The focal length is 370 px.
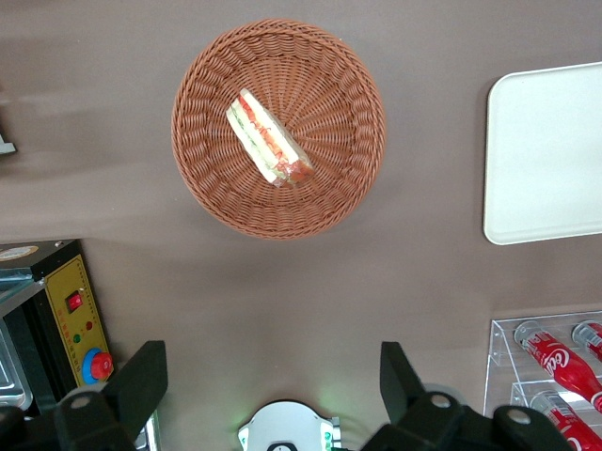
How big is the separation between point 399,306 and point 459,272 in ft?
0.392

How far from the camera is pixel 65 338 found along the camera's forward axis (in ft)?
1.761

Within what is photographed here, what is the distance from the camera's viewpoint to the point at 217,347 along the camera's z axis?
0.669m

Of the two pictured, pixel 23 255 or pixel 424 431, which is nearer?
pixel 424 431

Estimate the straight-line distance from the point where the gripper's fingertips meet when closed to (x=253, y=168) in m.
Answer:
0.419

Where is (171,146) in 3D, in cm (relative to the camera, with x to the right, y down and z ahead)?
(-20.0, -12.8, 55.3)

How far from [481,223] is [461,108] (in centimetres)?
18.9

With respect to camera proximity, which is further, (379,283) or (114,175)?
(379,283)

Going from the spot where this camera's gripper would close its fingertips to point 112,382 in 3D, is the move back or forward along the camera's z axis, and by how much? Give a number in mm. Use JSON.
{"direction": "back", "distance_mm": 49}

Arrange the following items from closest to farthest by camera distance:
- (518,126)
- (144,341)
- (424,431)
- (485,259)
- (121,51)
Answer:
(424,431) → (121,51) → (518,126) → (485,259) → (144,341)

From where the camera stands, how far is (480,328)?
0.665 m

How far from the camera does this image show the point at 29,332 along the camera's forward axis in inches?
19.54

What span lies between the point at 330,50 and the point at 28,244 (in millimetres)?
549

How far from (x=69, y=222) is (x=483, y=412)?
0.845 metres

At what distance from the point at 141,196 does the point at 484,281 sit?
0.594 metres

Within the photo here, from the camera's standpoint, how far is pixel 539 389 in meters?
0.688

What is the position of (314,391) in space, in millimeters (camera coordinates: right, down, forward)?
(21, 312, 705)

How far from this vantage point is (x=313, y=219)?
0.547m

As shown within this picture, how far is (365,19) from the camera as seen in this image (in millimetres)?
502

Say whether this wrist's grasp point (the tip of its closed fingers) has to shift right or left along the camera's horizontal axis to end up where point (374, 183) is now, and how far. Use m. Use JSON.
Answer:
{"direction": "right", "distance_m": 0.124}

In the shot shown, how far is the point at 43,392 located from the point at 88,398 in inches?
22.27

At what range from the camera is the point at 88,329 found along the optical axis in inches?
23.47

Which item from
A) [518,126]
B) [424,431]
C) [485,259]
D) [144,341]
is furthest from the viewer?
[144,341]

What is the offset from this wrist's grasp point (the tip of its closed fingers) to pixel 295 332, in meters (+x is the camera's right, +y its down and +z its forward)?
(-0.002, 0.132, 0.498)

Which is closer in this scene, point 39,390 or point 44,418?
point 44,418

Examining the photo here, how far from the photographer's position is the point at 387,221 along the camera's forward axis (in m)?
0.596

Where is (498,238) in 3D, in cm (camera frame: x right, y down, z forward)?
(32.3, 1.3, 60.3)
